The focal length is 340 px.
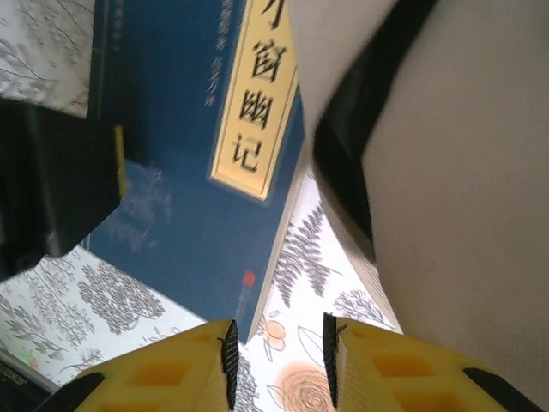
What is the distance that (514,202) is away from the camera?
0.080 meters

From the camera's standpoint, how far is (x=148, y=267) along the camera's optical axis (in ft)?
0.631

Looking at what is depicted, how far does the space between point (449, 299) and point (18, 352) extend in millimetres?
360

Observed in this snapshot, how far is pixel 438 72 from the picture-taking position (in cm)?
9.1

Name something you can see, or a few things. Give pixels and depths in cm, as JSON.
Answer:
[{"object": "backpack", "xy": [463, 172], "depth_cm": 8.4}]

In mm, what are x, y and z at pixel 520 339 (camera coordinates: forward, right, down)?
(75, 55, 30)

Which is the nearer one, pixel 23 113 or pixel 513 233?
pixel 513 233

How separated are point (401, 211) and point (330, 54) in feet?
0.159

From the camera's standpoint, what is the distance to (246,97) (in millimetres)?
142

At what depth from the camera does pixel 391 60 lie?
0.319 ft

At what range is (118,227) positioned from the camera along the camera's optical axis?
194mm

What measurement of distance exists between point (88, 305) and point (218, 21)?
208mm

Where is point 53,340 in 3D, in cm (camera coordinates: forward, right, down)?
(26.5, -17.9, 10.8)

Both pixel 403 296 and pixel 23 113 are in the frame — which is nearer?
pixel 403 296

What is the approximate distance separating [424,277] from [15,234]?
0.135m

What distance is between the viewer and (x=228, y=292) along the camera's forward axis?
17.4 cm

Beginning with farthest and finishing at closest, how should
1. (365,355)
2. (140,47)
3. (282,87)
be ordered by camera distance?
(140,47) > (282,87) > (365,355)

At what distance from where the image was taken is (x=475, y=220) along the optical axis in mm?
81
